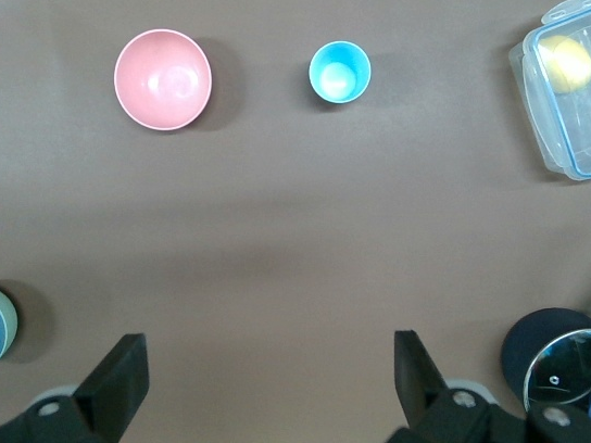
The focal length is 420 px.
For a 20 cm opening, is the blue bowl at pixel (339, 67) narrow enough? (yes/no)
Yes.
From the camera, how far is the blue bowl at pixel (339, 67) in centimetres?
59.7 cm.
